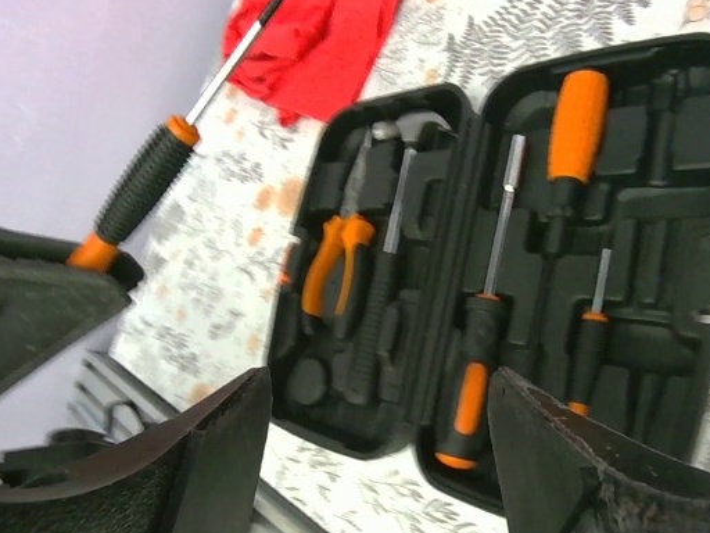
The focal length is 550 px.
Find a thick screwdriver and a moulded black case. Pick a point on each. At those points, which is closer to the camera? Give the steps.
Thick screwdriver: at (158, 163), depth ≈ 16.2 cm
Moulded black case: at (660, 197), depth ≈ 28.2 cm
Comparison: 16.2 < 28.2
Closer: thick screwdriver
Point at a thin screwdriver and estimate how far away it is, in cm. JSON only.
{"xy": [590, 350], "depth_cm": 27.0}
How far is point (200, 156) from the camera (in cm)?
62.5
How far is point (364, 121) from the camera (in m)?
0.420
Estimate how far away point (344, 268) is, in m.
0.405
